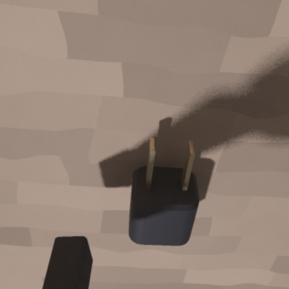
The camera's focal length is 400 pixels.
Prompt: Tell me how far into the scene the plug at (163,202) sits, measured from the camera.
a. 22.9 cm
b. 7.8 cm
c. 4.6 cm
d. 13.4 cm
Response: d

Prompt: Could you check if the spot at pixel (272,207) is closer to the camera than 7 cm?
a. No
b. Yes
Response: a

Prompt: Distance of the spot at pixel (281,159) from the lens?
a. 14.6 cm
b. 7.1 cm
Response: a

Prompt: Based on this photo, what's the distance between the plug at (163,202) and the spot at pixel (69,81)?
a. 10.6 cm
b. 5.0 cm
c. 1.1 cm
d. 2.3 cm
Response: b

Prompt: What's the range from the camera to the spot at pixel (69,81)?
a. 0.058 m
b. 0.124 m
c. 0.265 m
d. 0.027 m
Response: b

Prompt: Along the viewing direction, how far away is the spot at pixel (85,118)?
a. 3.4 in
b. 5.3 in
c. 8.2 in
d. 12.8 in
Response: b

